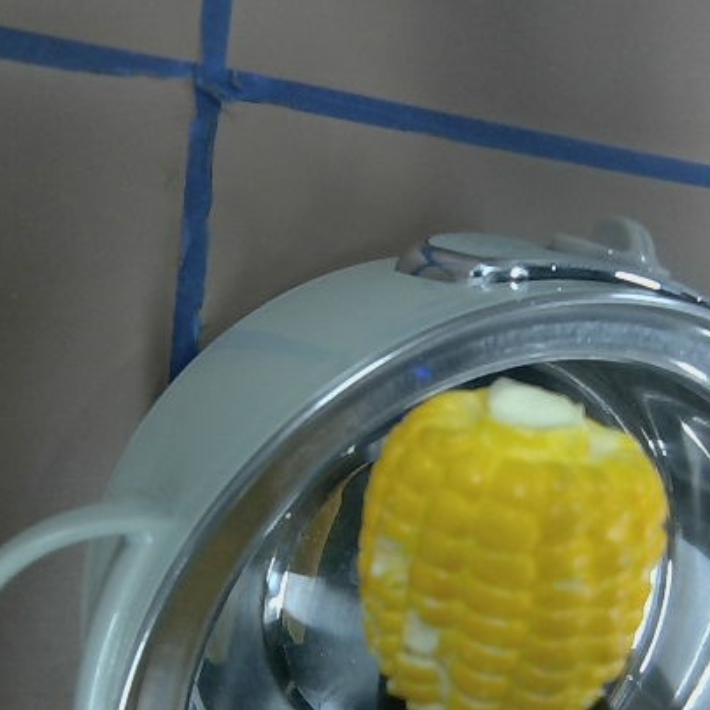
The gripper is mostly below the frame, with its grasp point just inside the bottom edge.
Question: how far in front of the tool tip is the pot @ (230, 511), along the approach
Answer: around 0.020 m

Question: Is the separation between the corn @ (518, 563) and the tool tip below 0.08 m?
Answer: yes

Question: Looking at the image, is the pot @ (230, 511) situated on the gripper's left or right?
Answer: left

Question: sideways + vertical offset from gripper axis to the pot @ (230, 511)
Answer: left 0.053 m; up 0.033 m

